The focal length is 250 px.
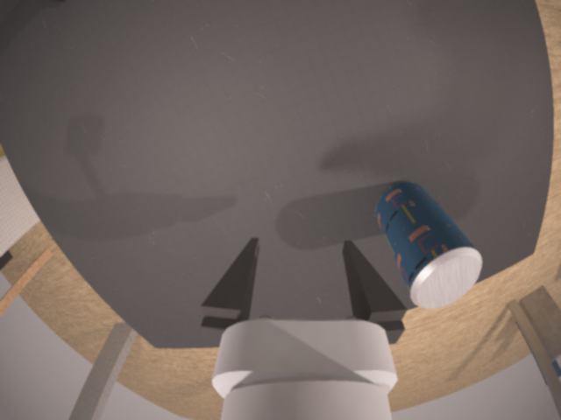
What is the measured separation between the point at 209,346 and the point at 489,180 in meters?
0.557

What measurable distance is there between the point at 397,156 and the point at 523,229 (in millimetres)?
287

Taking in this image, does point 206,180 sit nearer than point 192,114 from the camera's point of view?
No

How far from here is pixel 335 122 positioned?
0.219m

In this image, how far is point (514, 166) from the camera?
217 mm

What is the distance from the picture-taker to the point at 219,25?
178 mm

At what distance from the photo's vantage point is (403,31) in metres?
0.168

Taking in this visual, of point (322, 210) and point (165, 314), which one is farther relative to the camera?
point (165, 314)

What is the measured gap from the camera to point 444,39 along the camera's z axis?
0.163m

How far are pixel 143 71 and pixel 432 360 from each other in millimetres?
2757

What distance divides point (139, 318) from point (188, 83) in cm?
45.2

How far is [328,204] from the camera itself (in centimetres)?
26.4

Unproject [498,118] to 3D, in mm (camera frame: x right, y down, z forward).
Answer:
(249, -105, 193)

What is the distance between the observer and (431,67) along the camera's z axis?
0.181 m

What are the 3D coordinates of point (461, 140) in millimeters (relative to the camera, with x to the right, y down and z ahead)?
(197, -76, 213)

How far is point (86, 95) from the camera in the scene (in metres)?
0.209

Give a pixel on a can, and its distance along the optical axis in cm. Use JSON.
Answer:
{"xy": [427, 246], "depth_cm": 15.9}
